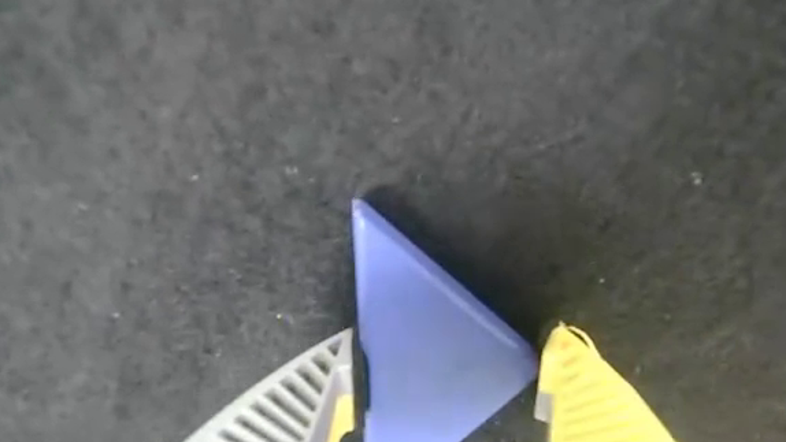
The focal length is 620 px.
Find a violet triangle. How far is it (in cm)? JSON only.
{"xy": [422, 330], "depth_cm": 11.0}
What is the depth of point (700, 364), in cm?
12.2
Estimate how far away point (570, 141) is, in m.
0.102
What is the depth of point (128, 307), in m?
0.114
